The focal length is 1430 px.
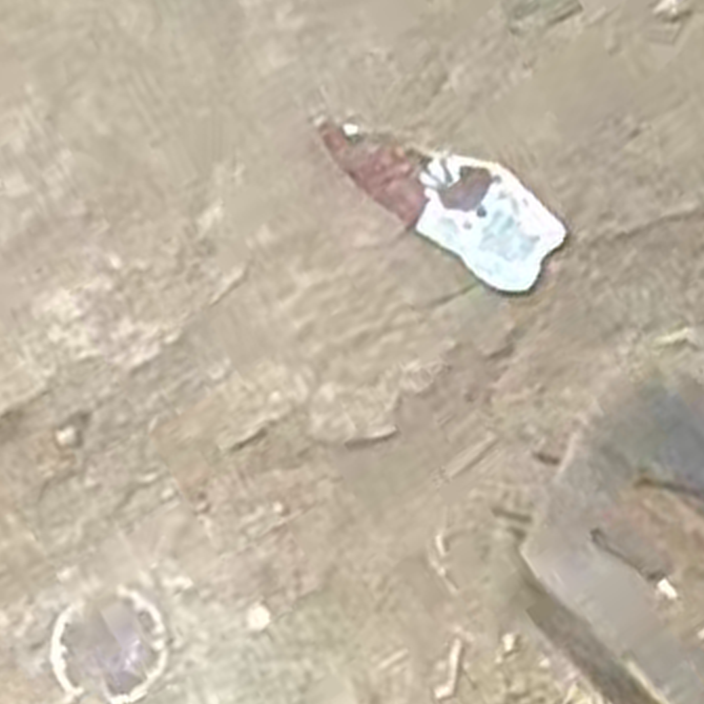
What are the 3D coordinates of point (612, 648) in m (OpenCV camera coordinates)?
(0.108, 0.122, 0.578)

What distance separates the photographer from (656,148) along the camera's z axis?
2.443 feet

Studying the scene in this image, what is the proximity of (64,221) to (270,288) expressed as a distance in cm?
11.5

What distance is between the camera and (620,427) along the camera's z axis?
59.2 cm

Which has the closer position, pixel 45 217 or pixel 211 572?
pixel 211 572

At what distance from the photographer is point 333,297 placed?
720mm

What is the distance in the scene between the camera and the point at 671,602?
0.574 meters

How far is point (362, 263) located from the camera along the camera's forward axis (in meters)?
0.725

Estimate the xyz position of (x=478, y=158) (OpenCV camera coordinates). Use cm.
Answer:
(6.5, -9.9, 74.6)

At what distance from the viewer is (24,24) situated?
81.5 centimetres

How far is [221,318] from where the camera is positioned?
721mm

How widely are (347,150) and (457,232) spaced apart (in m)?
0.076

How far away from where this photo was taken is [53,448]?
27.74 inches

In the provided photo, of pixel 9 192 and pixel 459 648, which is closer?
pixel 459 648

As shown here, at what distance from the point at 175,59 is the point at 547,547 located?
1.196 ft

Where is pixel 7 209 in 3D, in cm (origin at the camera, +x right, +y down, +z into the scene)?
(-17.7, -7.3, 75.4)

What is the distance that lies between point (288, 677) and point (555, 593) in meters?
0.143

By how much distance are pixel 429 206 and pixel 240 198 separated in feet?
0.320

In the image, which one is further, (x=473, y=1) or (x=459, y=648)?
(x=473, y=1)

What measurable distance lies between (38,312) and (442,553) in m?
0.237

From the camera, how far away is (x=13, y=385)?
0.714 meters
